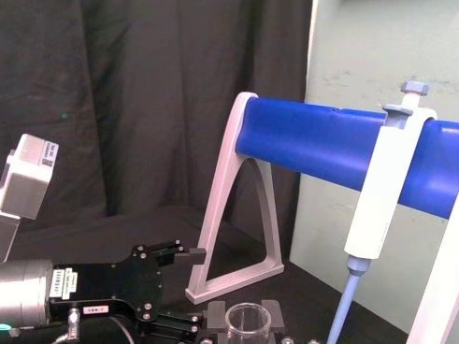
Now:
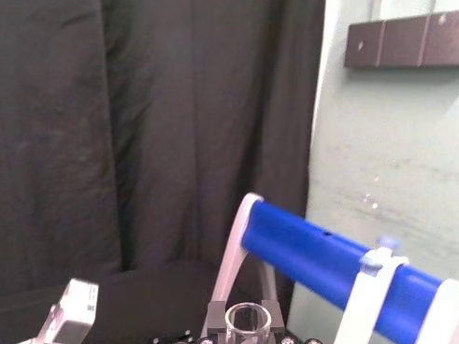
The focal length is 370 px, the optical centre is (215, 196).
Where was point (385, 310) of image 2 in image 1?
[411, 178]
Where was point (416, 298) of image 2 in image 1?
[452, 152]
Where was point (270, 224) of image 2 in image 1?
[269, 118]
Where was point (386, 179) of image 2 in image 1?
[390, 102]
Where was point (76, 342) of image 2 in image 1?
[31, 210]
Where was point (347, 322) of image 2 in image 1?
[367, 190]
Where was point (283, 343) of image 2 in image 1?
on the gripper
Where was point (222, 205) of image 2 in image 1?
[213, 143]
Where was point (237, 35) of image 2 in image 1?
out of view
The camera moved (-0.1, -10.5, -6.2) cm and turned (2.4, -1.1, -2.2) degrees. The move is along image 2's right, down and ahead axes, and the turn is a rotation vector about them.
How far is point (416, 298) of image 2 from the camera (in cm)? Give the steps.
Match in image 1: (452, 152)
Lens distortion: small
Corrected for the turn = (452, 152) rotated by (-2.4, 1.1, 2.2) degrees = (463, 177)
Parallax in y = 177 - 298 = -121 px
Pixels from centre = 177 - 196 = -19 px
Depth = (focal length · move down - pixels from centre · move ahead) / parallax = (370 · (-10.5) - (-19) · (-6.2)) / (-121) = (-3885 - 117.8) / (-121) = -4002.8 / (-121) = 33.1 cm
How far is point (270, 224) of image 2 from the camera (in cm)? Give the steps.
Match in image 1: (269, 118)
Lens distortion: small
Corrected for the turn = (269, 118) rotated by (-2.4, 1.1, 2.2) degrees = (278, 136)
Parallax in y = 136 - 224 = -88 px
Pixels from centre = 136 - 196 = -60 px
Depth = (focal length · move down - pixels from centre · move ahead) / parallax = (370 · (-10.5) - (-60) · (-6.2)) / (-88) = (-3885 - 372) / (-88) = -4257 / (-88) = 48.4 cm
